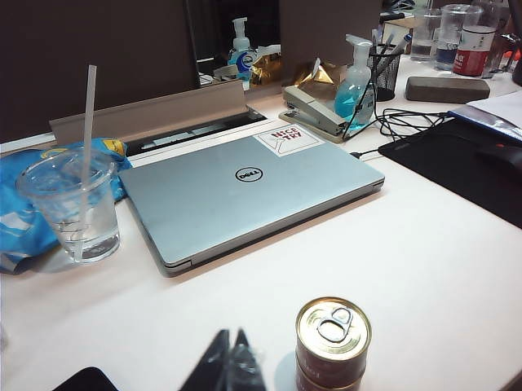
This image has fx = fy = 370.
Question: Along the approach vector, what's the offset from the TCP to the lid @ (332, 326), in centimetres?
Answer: approximately 12.8 cm

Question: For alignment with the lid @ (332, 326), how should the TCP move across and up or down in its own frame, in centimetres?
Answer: right by 5.5 cm / down by 13.6 cm

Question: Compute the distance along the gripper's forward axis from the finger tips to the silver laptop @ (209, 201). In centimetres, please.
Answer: approximately 35.4 cm

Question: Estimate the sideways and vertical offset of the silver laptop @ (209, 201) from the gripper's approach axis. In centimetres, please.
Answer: left by 7.1 cm / down by 16.1 cm

